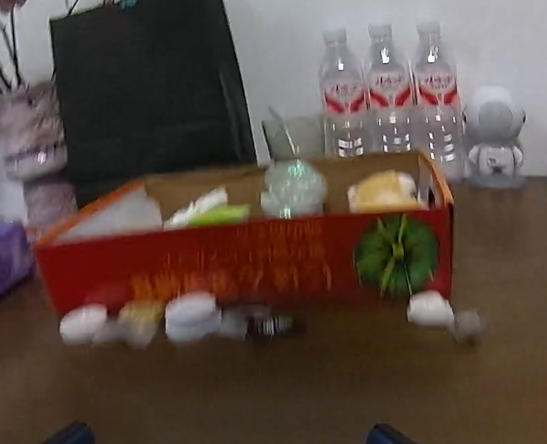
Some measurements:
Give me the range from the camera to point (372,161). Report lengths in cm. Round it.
54
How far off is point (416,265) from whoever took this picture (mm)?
332
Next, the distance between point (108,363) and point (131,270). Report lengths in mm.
80
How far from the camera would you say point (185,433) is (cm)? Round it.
24
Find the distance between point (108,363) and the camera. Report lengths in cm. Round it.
32
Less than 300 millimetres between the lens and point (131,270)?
no
